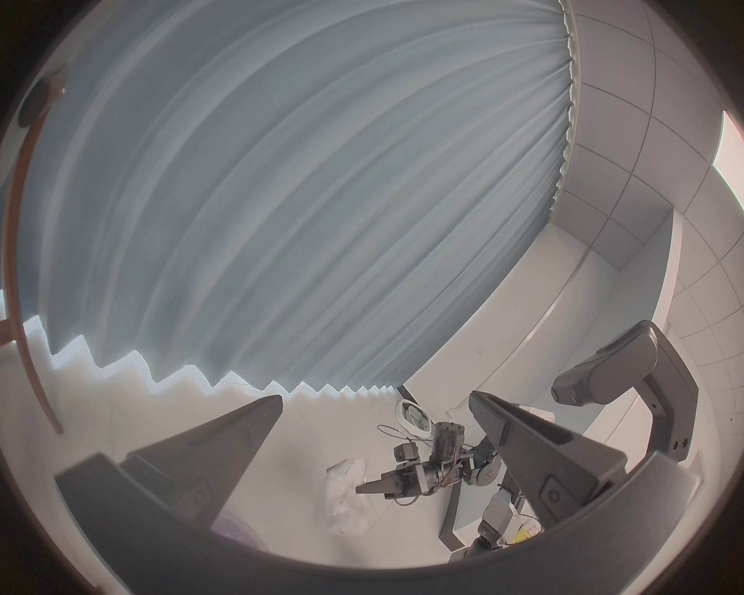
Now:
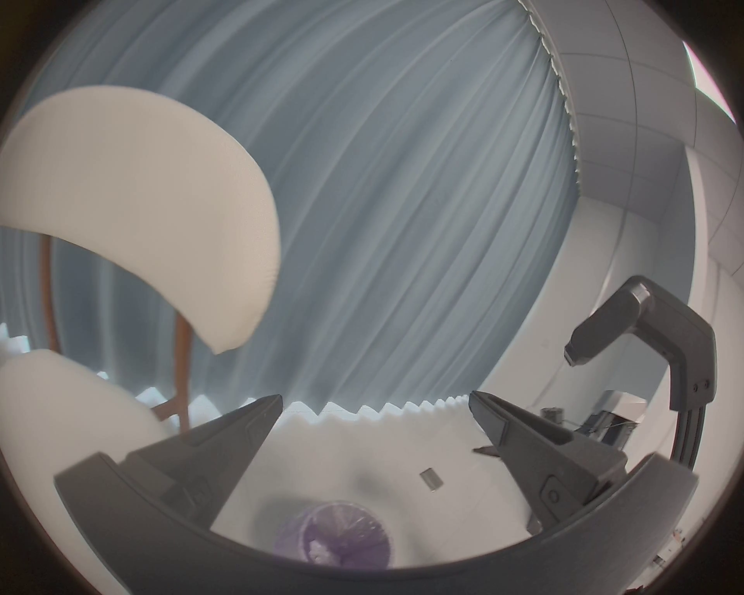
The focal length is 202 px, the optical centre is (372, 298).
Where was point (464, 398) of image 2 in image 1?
[389, 389]
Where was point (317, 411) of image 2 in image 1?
[213, 381]
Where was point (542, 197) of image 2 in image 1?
[516, 205]
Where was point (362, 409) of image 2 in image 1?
[271, 385]
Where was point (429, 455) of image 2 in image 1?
[341, 447]
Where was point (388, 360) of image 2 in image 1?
[305, 333]
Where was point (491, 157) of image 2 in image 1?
[482, 136]
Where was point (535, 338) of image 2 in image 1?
[470, 343]
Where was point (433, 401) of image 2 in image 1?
[355, 388]
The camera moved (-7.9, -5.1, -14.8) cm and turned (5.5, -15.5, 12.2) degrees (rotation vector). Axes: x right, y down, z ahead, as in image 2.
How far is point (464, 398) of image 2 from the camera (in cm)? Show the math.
Same point in image 1: (389, 389)
Lens distortion: too large to triangulate
Depth ≈ 184.3 cm
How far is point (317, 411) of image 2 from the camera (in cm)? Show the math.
Same point in image 1: (213, 381)
Lens distortion: too large to triangulate
Depth ≈ 79.6 cm
